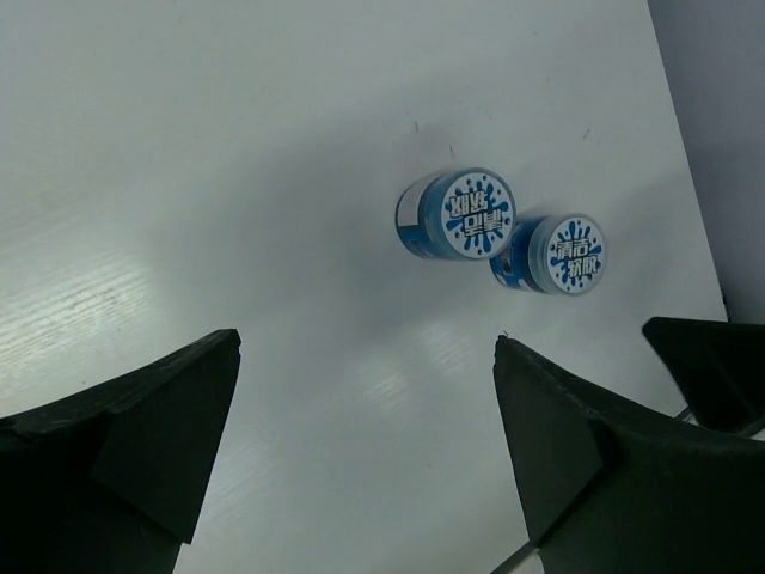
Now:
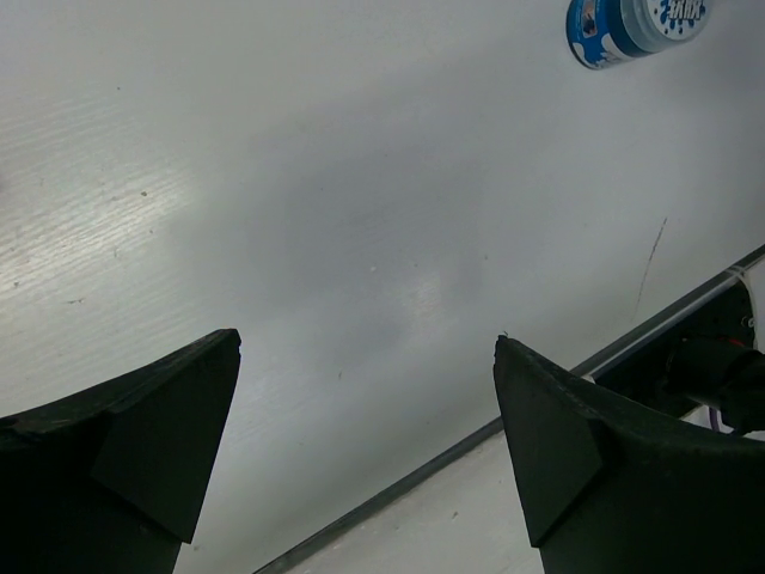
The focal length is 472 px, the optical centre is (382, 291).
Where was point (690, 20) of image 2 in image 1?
[588, 275]
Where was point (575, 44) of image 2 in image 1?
[498, 275]
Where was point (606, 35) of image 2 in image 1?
[521, 279]
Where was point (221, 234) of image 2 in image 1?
hidden
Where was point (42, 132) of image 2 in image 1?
hidden
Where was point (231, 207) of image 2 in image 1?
hidden
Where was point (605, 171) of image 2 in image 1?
hidden
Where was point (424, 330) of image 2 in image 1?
[375, 541]
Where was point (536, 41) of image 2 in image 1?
[463, 276]
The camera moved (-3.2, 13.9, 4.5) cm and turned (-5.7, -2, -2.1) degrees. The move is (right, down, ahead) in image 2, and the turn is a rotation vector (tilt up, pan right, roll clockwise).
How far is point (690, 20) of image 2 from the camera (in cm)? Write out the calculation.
Match in image 1: (588, 275)
Lens distortion: small
Corrected for the turn = (588, 275) rotated by (5.7, 2, 2.1) degrees = (611, 235)
Disparity in y = 235 - 20 = 215 px
Pixels from centre = 235 - 291 = -56 px
Depth = (focal length * move down - pixels from centre * move ahead) / disparity = (472 * 13.9 - (-56) * 4.5) / 215 = (6560.8 - (-252)) / 215 = 6812.8 / 215 = 31.7 cm
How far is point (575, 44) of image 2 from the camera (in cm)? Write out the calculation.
Match in image 1: (498, 275)
Lens distortion: small
Corrected for the turn = (498, 275) rotated by (5.7, 2, 2.1) degrees = (518, 232)
Disparity in y = 232 - 44 = 188 px
Pixels from centre = 232 - 291 = -59 px
Depth = (focal length * move down - pixels from centre * move ahead) / disparity = (472 * 13.9 - (-59) * 4.5) / 188 = (6560.8 - (-265.5)) / 188 = 6826.3 / 188 = 36.3 cm
